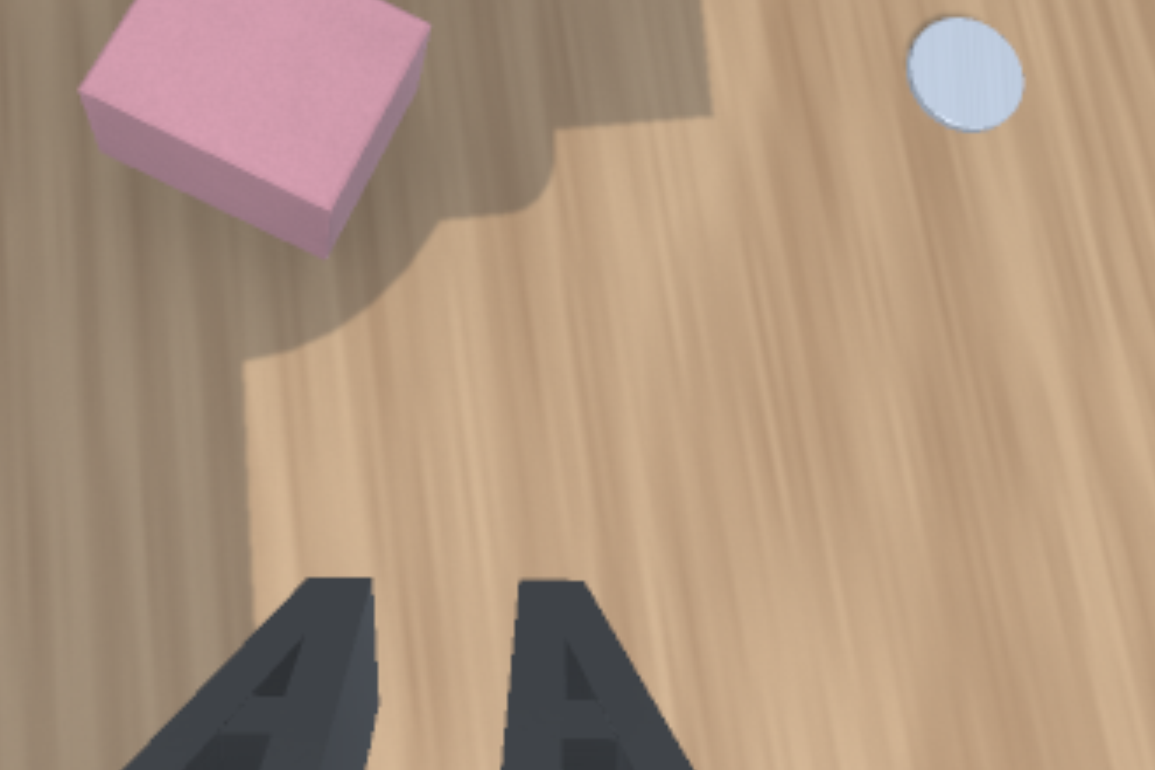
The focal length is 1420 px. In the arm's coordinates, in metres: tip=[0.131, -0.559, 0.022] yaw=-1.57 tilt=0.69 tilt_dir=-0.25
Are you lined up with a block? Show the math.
Block: pixel (257, 82)
Going straight down, the gripper lands at: (375, 655)
Error right in the image ≈ -0.020 m
Error up in the image ≈ 0.069 m
Image right, in the arm's axes = (cos(yaw), sin(yaw)) = (cos(-1.57), sin(-1.57)) = (0.001, -1.000)
Image up, in the arm's axes = (-sin(yaw), cos(yaw)) = (1.000, 0.001)
Move = error right · image right + error up · image up = -0.020 · (0.001, -1.000) + 0.069 · (1.000, 0.001) = (0.069, 0.020) m
Goal = tip + move = (0.131, -0.559) + (0.069, 0.020) = (0.200, -0.539) m
Length of the move = √(0.069² + 0.020²) = 0.072 m
Lined up (within 0.02 m)? 0.072 ≥ 0.02, so no
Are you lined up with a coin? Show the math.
Coin: pixel (964, 75)
Going straight down, the gripper lands at: (375, 655)
Error right in the image ≈ 0.087 m
Error up in the image ≈ 0.088 m
Image right, in the arm's axes = (cos(yaw), sin(yaw)) = (cos(-1.57), sin(-1.57)) = (0.001, -1.000)
Image up, in the arm's axes = (-sin(yaw), cos(yaw)) = (1.000, 0.001)
Move = error right · image right + error up · image up = 0.087 · (0.001, -1.000) + 0.088 · (1.000, 0.001) = (0.088, -0.087) m
Goal = tip + move = (0.131, -0.559) + (0.088, -0.087) = (0.219, -0.646) m
Length of the move = √(0.088² + (-0.087)²) = 0.124 m
Lined up (within 0.02 m)? 0.124 ≥ 0.02, so no
